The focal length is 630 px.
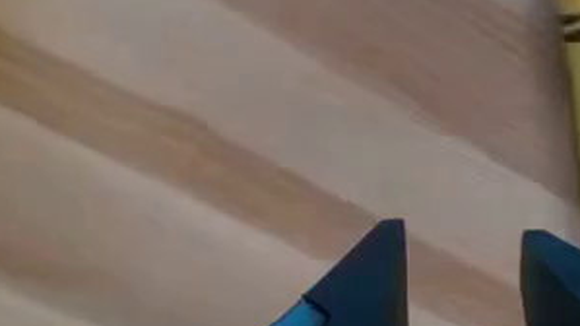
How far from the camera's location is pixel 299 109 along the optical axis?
148mm

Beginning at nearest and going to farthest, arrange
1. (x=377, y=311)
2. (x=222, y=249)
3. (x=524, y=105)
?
(x=377, y=311), (x=524, y=105), (x=222, y=249)

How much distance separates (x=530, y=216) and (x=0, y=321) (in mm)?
135

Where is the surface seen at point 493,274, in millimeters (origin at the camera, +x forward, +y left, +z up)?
(158, -53, -29)

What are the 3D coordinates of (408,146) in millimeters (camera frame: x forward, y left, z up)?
(149, -29, 4)

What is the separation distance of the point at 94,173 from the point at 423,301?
0.284ft

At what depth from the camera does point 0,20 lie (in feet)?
0.48

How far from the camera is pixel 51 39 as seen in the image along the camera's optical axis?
0.15m

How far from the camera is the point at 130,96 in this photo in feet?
0.50

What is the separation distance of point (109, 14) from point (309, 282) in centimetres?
7.8

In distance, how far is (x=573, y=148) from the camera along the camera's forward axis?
0.14 meters

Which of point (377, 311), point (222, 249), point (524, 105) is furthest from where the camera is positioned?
point (222, 249)

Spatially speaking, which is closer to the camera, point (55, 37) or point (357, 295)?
point (357, 295)

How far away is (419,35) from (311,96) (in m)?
0.03

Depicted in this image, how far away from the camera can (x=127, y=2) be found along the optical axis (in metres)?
0.14

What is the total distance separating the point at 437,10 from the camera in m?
0.14

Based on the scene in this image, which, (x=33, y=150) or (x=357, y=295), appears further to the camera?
(x=33, y=150)

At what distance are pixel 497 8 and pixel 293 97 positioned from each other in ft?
0.17

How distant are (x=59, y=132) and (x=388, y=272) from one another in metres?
0.10

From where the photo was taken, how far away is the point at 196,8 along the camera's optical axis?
143mm

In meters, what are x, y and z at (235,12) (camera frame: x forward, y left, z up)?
(0.142, 0.011, 0.033)

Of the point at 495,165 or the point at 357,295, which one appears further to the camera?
the point at 495,165

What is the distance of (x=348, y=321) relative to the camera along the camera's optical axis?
0.231 feet
